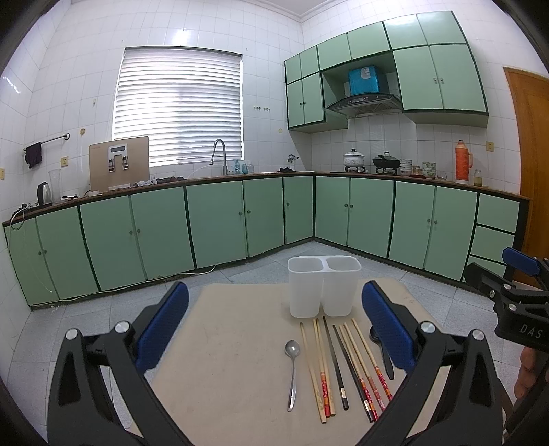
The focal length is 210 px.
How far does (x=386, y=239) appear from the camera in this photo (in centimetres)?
167.6

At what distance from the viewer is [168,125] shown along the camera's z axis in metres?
1.743

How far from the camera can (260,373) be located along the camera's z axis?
11.40 inches

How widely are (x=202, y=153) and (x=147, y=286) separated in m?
1.401

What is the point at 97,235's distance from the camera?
3.666 ft

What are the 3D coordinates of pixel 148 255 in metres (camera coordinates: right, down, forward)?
(-0.969, 0.229, 1.383)

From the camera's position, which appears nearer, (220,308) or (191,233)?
(220,308)

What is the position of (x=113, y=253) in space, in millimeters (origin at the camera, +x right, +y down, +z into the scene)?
(-1197, 202, 1207)

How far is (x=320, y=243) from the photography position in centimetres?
234.6

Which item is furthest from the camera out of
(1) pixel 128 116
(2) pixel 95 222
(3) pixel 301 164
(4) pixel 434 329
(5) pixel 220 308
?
(3) pixel 301 164

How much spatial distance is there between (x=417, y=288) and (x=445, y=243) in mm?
413

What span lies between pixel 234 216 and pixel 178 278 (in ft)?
2.319

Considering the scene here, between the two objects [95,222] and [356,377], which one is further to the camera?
[95,222]

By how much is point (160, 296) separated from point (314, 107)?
2.426m

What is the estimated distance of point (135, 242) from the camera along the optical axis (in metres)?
1.307

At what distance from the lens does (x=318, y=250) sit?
7.125ft

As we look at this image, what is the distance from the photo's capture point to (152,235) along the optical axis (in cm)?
138.3

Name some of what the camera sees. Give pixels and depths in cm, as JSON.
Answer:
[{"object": "table", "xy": [220, 343], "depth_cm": 35.7}]
